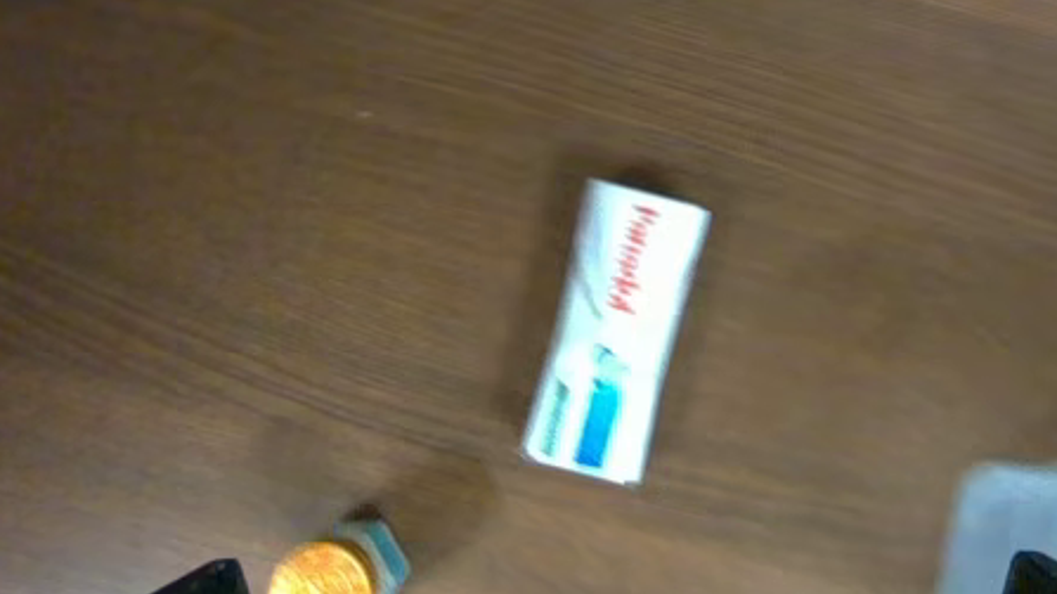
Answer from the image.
the toothpaste box seen at [639, 240] length estimate ... 12.2cm.
the toothpaste box seen at [639, 240] - width ... 4.8cm.
the toothpaste box seen at [639, 240] camera range ... 32.9cm.
